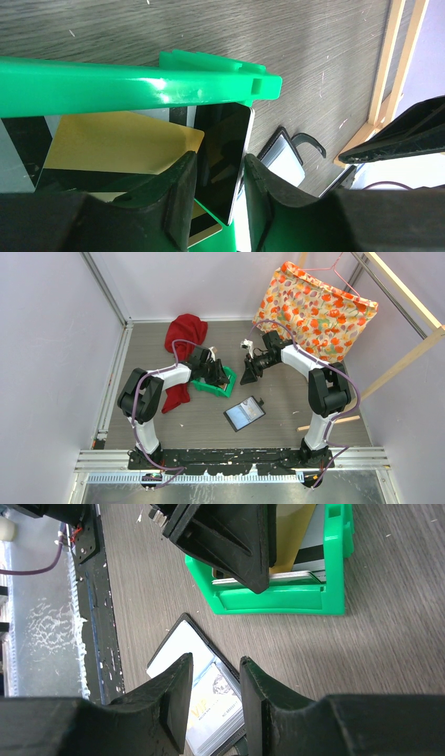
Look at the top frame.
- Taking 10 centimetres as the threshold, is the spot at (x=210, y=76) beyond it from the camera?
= no
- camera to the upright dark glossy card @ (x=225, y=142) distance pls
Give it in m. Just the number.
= 0.141
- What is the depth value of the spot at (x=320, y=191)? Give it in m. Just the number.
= 0.453
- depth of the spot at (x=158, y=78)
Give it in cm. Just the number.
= 6.5
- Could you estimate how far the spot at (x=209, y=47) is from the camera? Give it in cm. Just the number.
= 16.2
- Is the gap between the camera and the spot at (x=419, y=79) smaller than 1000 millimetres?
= yes
